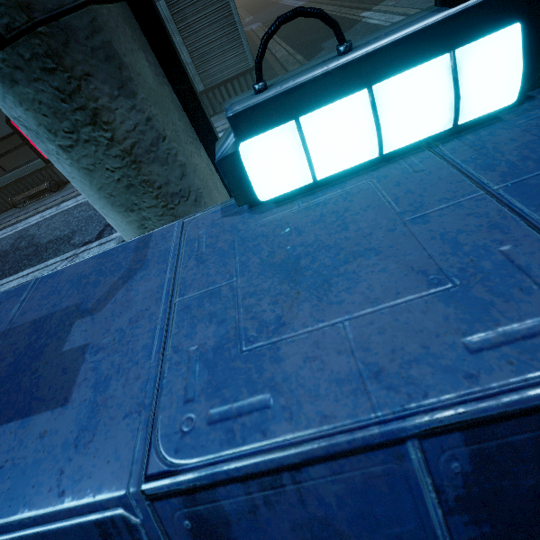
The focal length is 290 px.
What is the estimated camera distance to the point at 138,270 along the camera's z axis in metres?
1.37

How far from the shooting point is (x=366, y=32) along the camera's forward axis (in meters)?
10.1

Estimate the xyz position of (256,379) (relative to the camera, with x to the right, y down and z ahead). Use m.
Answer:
(-0.04, 0.30, 0.80)

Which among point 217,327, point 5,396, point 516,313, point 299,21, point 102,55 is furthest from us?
point 299,21

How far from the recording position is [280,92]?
41.0 inches

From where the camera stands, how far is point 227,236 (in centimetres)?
130

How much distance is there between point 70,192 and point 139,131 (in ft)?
33.1

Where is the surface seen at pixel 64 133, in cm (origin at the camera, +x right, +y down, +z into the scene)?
(-115, -76, 161)

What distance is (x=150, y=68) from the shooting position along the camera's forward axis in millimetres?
1935

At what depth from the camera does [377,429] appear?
2.04ft

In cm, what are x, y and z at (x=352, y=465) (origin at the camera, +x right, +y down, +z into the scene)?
(18, 44, 64)

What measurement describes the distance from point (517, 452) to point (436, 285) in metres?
0.39

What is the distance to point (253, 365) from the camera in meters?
0.83

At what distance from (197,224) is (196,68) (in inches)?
373

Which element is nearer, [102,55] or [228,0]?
[102,55]

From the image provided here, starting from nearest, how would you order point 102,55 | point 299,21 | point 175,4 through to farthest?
point 102,55
point 175,4
point 299,21

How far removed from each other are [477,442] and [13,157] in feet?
46.1

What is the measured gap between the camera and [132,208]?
77.6 inches

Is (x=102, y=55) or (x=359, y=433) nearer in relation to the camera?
(x=359, y=433)

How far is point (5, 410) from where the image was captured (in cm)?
105

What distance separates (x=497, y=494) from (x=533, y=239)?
63 centimetres

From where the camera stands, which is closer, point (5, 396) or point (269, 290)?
point (269, 290)

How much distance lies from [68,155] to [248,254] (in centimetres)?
136
